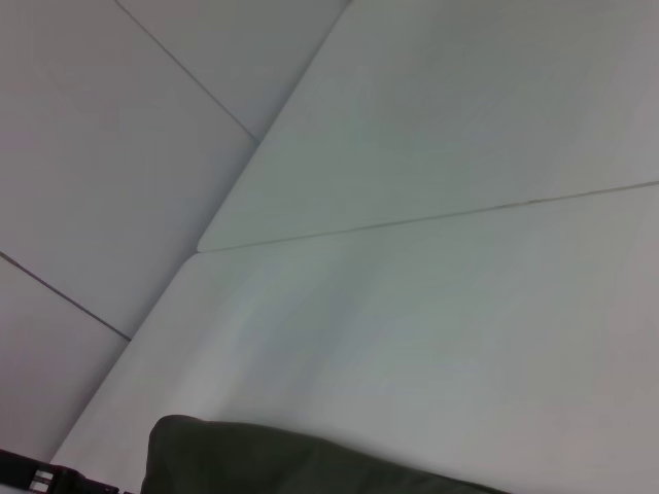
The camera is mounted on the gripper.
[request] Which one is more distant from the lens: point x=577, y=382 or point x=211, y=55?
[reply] Point x=211, y=55.
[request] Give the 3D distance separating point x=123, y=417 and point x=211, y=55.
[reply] 59.1 centimeters.
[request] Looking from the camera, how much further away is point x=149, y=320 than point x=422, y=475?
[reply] 51.9 centimeters.
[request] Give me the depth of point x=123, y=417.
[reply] 77.0 centimeters.
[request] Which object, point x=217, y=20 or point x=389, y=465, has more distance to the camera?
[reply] Point x=217, y=20.
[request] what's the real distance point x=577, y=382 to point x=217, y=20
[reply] 88.1 centimeters.
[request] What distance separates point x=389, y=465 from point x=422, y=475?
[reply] 3.1 centimeters.
